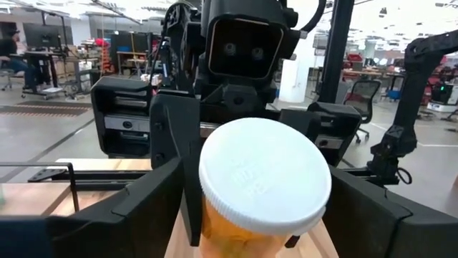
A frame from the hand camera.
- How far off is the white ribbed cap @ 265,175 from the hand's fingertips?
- 36 millimeters.
